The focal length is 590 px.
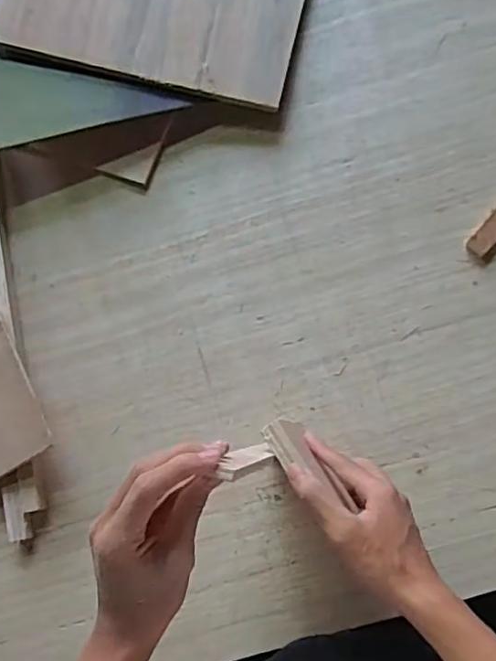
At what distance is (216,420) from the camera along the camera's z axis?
576mm

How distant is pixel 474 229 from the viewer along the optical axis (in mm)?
591

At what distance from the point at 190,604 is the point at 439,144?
51.0cm

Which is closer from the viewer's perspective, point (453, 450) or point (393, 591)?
point (393, 591)

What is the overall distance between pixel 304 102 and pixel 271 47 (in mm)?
61

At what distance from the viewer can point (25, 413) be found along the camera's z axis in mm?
571

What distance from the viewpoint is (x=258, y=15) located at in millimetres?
651

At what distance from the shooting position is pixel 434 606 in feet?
1.265

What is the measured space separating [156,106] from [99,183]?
0.310 ft

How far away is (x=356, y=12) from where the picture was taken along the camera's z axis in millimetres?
667

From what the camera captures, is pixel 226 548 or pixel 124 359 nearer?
pixel 226 548

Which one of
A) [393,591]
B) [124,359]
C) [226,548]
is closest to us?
[393,591]

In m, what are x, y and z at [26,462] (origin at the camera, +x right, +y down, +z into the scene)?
(-0.215, 0.130, 0.563)

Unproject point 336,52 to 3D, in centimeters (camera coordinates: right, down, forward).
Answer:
(9.0, -27.4, 65.8)

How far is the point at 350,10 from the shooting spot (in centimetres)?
66.8

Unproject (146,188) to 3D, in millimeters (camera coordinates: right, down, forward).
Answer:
(-103, -138, 639)

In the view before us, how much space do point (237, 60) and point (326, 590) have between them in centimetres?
52.2

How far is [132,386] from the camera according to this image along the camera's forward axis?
589 mm

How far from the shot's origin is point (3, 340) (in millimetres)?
585

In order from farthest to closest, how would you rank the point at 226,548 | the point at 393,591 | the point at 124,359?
the point at 124,359, the point at 226,548, the point at 393,591

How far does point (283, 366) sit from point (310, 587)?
0.213 metres

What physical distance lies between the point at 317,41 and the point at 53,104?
0.895 feet

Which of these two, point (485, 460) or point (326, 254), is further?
point (326, 254)
